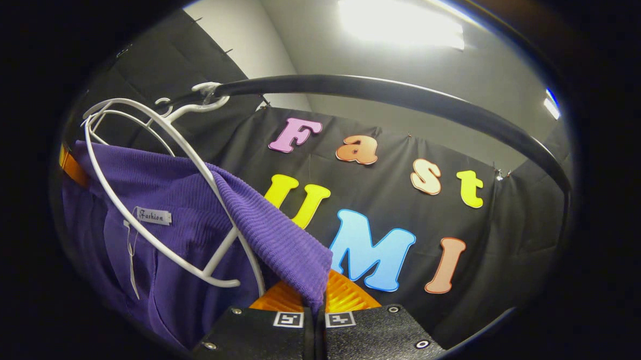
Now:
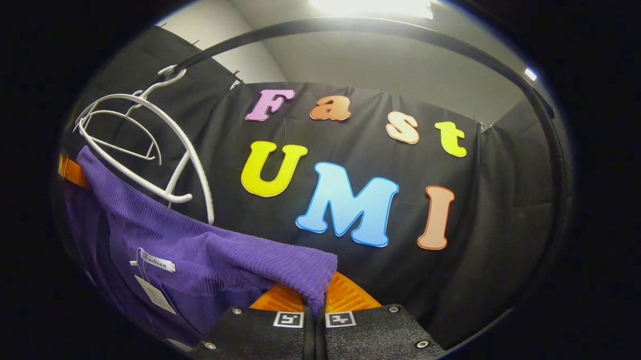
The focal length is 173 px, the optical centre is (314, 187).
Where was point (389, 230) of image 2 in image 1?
[400, 277]
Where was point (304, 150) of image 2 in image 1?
[327, 193]
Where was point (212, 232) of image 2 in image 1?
moved
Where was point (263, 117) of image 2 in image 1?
[288, 148]
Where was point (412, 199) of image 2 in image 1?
[426, 250]
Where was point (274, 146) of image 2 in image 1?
[296, 183]
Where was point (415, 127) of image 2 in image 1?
[438, 176]
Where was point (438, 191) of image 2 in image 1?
[452, 243]
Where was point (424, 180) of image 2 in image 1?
[440, 232]
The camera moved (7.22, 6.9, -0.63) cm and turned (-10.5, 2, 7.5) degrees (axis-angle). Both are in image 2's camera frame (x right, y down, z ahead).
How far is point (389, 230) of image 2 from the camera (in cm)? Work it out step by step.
Match in image 1: (400, 277)
Lens distortion: too large to triangulate
Estimated depth ≈ 59.2 cm
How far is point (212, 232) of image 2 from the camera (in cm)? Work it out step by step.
Match in image 1: it moved, so can't triangulate
Estimated depth ≈ 14.2 cm
